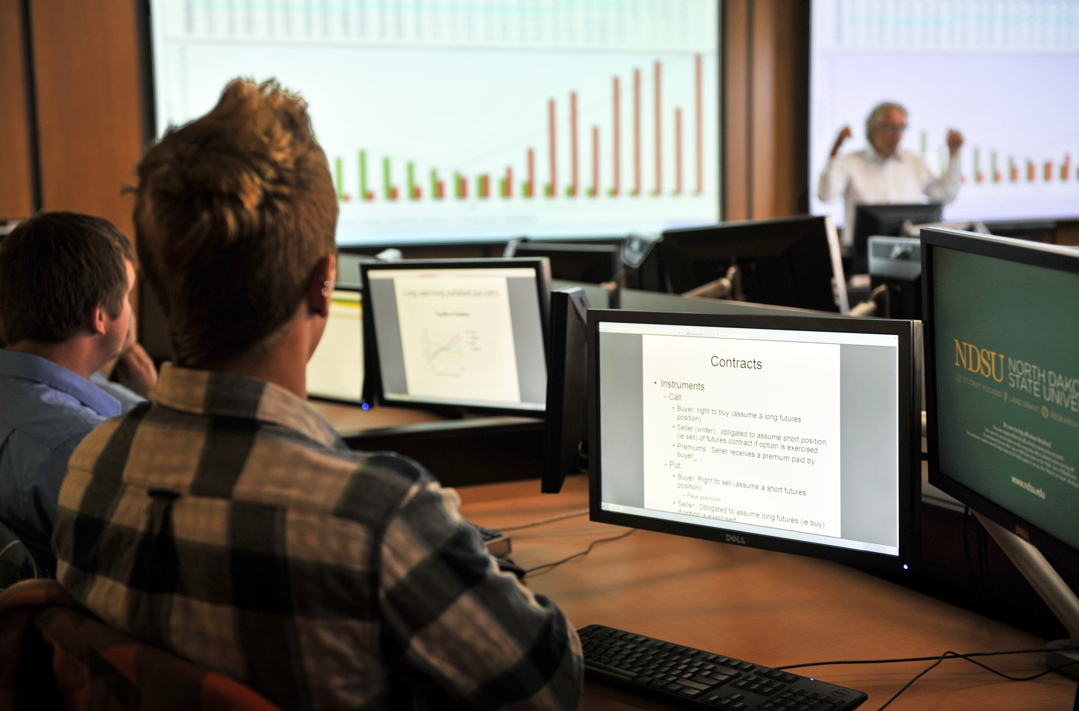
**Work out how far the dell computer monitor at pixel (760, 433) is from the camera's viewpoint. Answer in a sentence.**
Judging by eye, the dell computer monitor at pixel (760, 433) is 2.23 m from the camera.

